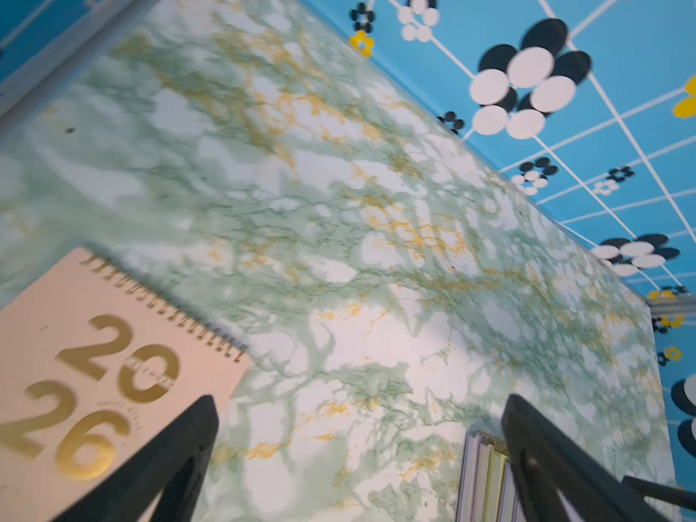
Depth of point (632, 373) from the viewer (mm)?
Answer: Approximately 612 mm.
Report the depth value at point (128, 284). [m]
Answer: It's roughly 0.233 m from the lens.
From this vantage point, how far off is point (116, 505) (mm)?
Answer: About 62 mm from the camera.
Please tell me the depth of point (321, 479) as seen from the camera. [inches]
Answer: 11.0 in from the camera.
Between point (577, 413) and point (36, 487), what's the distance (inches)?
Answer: Looks like 25.7 in.
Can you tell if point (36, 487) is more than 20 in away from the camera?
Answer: No
